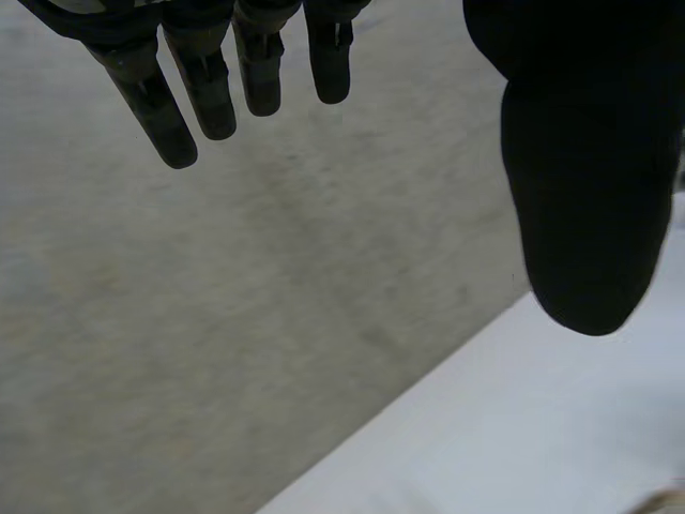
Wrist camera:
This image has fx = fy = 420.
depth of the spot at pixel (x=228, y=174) 65.7 centimeters
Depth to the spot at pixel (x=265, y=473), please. 63.2 centimeters
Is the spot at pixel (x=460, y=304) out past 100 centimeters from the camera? No
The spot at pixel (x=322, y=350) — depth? 67.2 centimeters
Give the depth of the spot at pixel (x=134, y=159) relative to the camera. 62.3 centimeters
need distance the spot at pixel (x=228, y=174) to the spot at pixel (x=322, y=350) 31.6 centimeters
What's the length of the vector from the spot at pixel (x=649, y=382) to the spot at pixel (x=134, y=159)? 69.5 centimeters
